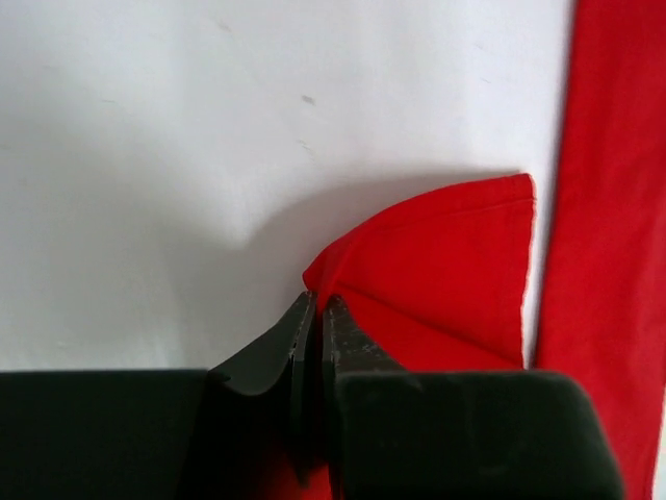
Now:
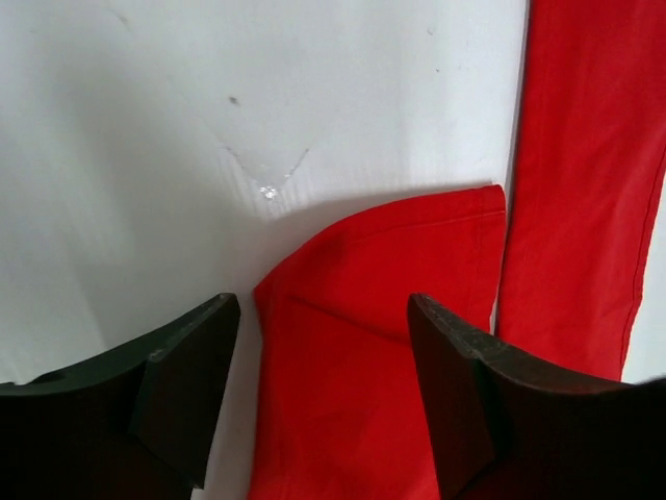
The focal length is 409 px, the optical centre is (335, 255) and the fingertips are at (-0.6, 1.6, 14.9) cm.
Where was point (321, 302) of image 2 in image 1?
[367, 288]
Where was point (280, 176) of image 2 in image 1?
[340, 162]
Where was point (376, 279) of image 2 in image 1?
[418, 266]
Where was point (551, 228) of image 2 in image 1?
[590, 235]
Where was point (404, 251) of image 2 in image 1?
[443, 239]
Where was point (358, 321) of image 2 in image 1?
[401, 308]
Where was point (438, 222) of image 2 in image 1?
[476, 210]
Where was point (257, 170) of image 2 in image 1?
[321, 156]
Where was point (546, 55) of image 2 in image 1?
[588, 71]
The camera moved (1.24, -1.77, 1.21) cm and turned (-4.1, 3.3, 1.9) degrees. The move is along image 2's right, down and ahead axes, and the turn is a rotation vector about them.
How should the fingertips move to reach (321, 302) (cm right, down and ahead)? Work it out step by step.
Same point in image 1: (367, 288)
Lens distortion: small
Corrected for the turn = (367, 288) rotated by (4.1, -3.3, -1.9) degrees = (344, 258)
Shift in y = 258 − 302 = -44 px
Pixels from centre = 258 − 255 = 3 px
Depth = (focal length × move down − pixels from centre × move ahead) ÷ shift = (409 × (-1.77) − 3 × 1.21) ÷ (-44) = (-723.93 − 3.63) ÷ (-44) = -727.56 ÷ (-44) = 16.5 cm
Right of the camera = (x − centre x) × depth ÷ focal length = (321 − 335) × 16.5 ÷ 409 = -0.6 cm
Down from the camera = (y − centre y) × depth ÷ focal length = (302 − 255) × 16.5 ÷ 409 = 1.9 cm
From the fingertips = (right, down, depth) − fingertips = (-0.6, 1.9, 16.5) − (-0.6, 1.6, 14.9) = (0.0, 0.3, 1.6) cm
Between the fingers? maybe
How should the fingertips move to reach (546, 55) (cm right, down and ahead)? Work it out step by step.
Same point in image 1: (588, 71)
Lens distortion: small
Corrected for the turn = (588, 71) rotated by (4.1, -3.3, -1.9) degrees = (558, 33)
Shift in y = 33 − 55 = -22 px
Pixels from centre = 33 − 255 = -222 px
Depth = (focal length × move down − pixels from centre × move ahead) ÷ shift = (409 × (-1.77) − (-222) × 1.21) ÷ (-22) = (-723.93 − (-268.62)) ÷ (-22) = -455.31 ÷ (-22) = 20.7 cm
Right of the camera ≈ 10.8 cm
Down from the camera ≈ -10.3 cm
From the fingertips = (right, down, depth) − fingertips = (10.8, -10.3, 20.7) − (-0.6, 1.6, 14.9) = (11.4, -11.9, 5.8) cm
Between the fingers? no
